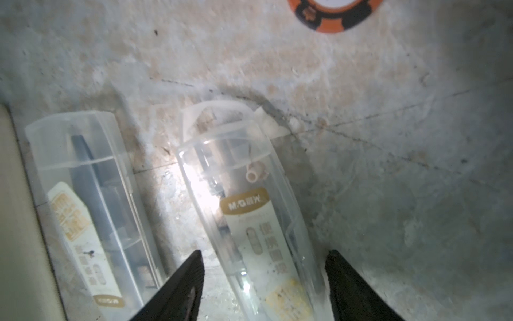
which direction does the white label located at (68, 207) need to be dragged to reach the poker chip, right or left? -> right
Which vertical direction in the image is the white label from the poker chip? Answer up or down. -> down
